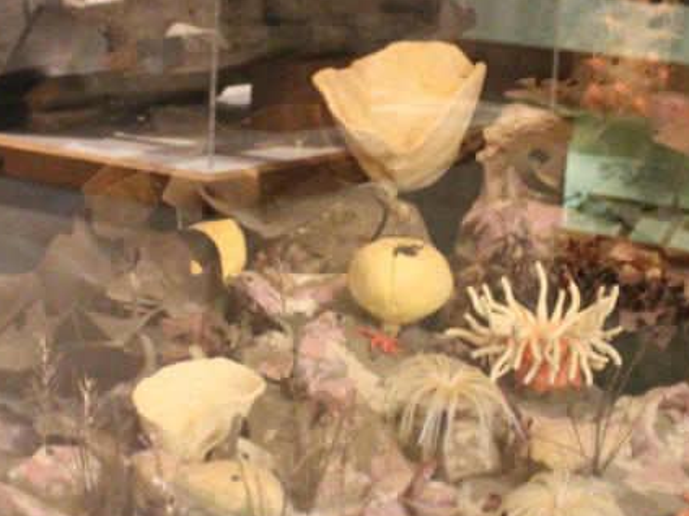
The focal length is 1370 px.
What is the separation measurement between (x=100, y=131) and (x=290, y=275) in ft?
1.52

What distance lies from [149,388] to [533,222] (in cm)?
67

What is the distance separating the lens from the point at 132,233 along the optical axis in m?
1.83

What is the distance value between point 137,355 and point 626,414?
62cm

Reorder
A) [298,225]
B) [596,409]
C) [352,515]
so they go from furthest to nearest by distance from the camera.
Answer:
[298,225], [596,409], [352,515]

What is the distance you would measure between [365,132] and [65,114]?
0.50 metres

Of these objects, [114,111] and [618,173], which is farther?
[618,173]

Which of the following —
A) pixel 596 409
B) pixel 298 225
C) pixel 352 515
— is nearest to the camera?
pixel 352 515

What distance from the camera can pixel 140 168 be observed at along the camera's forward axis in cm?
173

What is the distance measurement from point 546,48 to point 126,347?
0.70m

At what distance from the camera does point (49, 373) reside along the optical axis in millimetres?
1693

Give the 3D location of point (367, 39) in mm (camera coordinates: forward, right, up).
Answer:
(1859, 31, 292)

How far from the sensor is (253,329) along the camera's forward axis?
192 centimetres

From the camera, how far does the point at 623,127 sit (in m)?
1.96

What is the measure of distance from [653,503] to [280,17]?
0.77 m

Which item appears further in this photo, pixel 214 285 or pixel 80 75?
pixel 214 285

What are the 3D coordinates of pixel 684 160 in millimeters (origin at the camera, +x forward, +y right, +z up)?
(1968, 493, 142)

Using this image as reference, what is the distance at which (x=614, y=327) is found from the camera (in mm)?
1909

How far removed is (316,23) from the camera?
71.8 inches

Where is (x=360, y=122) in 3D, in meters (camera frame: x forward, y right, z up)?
(1.96, 0.02, 0.19)

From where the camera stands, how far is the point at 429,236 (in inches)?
82.2

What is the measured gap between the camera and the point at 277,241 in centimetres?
205

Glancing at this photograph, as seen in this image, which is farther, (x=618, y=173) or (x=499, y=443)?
(x=618, y=173)
